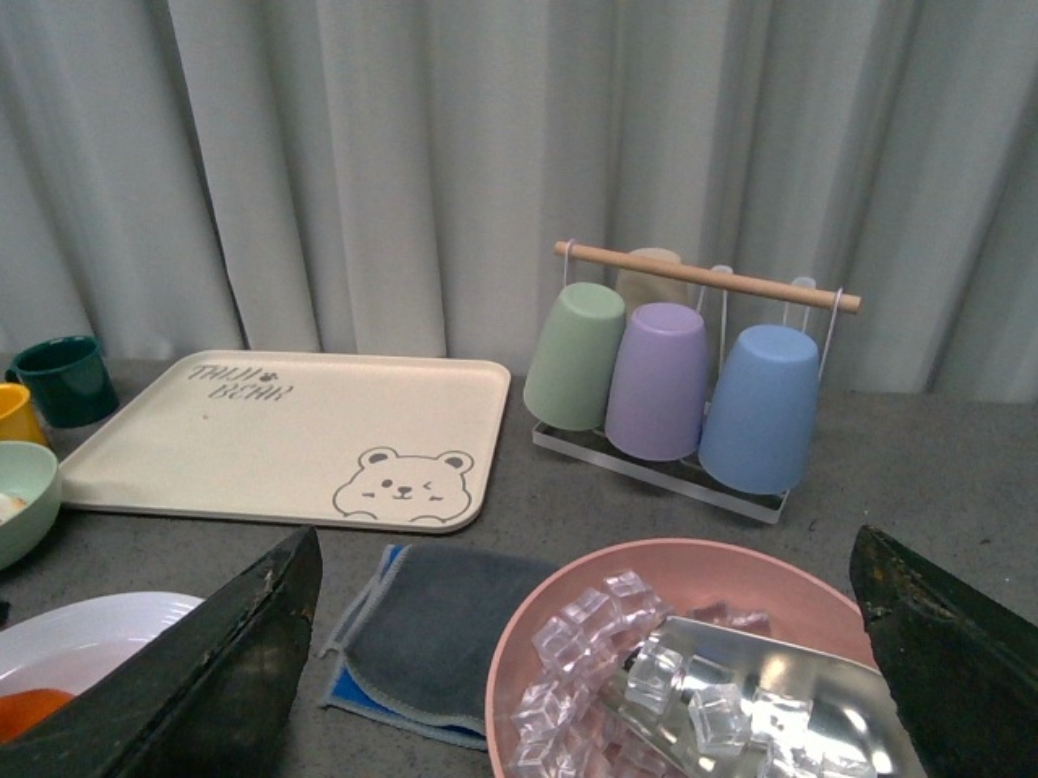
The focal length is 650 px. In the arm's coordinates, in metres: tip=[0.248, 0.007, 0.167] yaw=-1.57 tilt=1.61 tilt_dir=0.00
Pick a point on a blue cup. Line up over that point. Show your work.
Blue cup: at (759, 406)
Where the gripper would land: below the image
Offset right in the image ≈ 0.150 m
Offset up in the image ≈ 0.307 m
Image right, in the arm's axes = (cos(yaw), sin(yaw)) = (cos(-1.57), sin(-1.57)) = (0.001, -1.000)
Image up, in the arm's axes = (-sin(yaw), cos(yaw)) = (1.000, 0.001)
Move = offset right * image right + offset up * image up = 0.150 * (0.001, -1.000) + 0.307 * (1.000, 0.001) = (0.307, -0.150) m
Goal = tip + move = (0.248, 0.007) + (0.307, -0.150) = (0.555, -0.143) m
Distance to move = sqrt(0.307^2 + (-0.150)^2) = 0.342 m
Lined up before the move (within 0.02 m)? 0.342 >= 0.02, so no
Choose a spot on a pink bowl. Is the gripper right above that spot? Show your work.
Pink bowl: at (521, 647)
Where the gripper would land: below the image
Offset right in the image ≈ -0.013 m
Offset up in the image ≈ 0.146 m
Image right, in the arm's axes = (cos(yaw), sin(yaw)) = (cos(-1.57), sin(-1.57)) = (0.001, -1.000)
Image up, in the arm's axes = (-sin(yaw), cos(yaw)) = (1.000, 0.001)
Move = offset right * image right + offset up * image up = -0.013 * (0.001, -1.000) + 0.146 * (1.000, 0.001) = (0.146, 0.013) m
Goal = tip + move = (0.248, 0.007) + (0.146, 0.013) = (0.394, 0.020) m
Distance to move = sqrt(0.146^2 + 0.013^2) = 0.147 m
Lined up (within 0.02 m)? 0.147 >= 0.02, so no
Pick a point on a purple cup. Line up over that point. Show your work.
Purple cup: at (659, 381)
Where the gripper would land: below the image
Offset right in the image ≈ 0.089 m
Offset up in the image ≈ 0.346 m
Image right, in the arm's axes = (cos(yaw), sin(yaw)) = (cos(-1.57), sin(-1.57)) = (0.001, -1.000)
Image up, in the arm's axes = (-sin(yaw), cos(yaw)) = (1.000, 0.001)
Move = offset right * image right + offset up * image up = 0.089 * (0.001, -1.000) + 0.346 * (1.000, 0.001) = (0.346, -0.089) m
Goal = tip + move = (0.248, 0.007) + (0.346, -0.089) = (0.594, -0.082) m
Distance to move = sqrt(0.346^2 + (-0.089)^2) = 0.357 m
Lined up before the move (within 0.02 m)? 0.357 >= 0.02, so no
